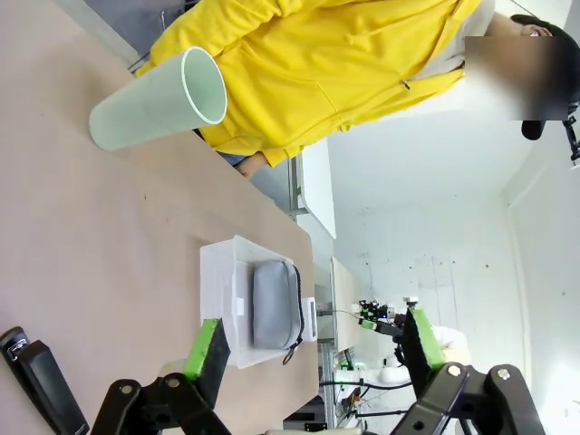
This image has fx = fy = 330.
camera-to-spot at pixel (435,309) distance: 2.97 m
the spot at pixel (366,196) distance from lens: 3.20 m
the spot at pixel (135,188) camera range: 0.41 m
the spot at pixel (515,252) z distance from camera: 2.79 m
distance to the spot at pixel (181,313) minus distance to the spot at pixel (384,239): -2.84 m
